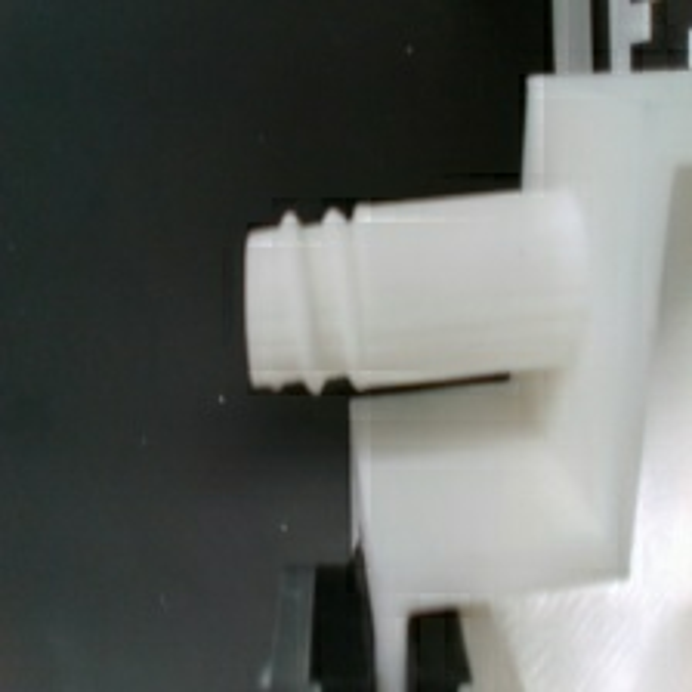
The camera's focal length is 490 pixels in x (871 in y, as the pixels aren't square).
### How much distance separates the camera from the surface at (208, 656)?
About 15.0 centimeters

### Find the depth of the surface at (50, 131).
About 12.9 centimeters

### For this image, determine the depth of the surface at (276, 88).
About 13.4 centimeters

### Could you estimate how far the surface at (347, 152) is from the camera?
About 13.7 centimeters

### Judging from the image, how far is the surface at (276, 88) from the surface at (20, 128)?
About 6.7 centimeters

